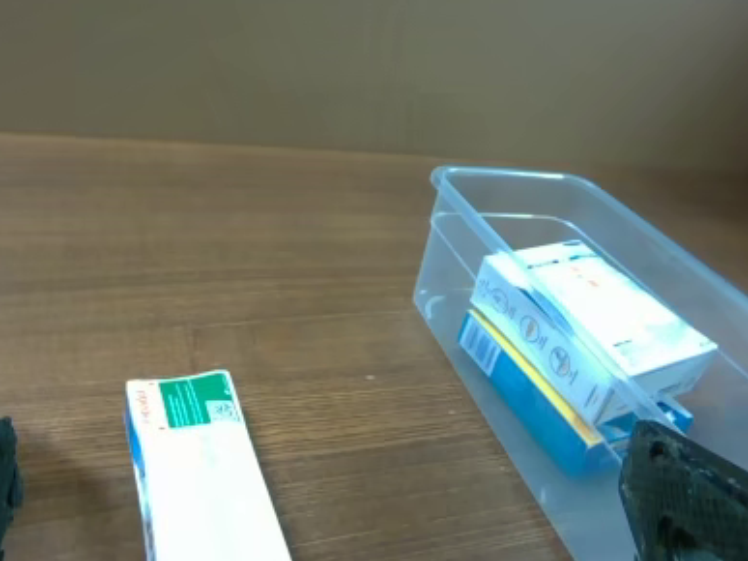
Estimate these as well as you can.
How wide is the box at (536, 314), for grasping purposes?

0.114 m

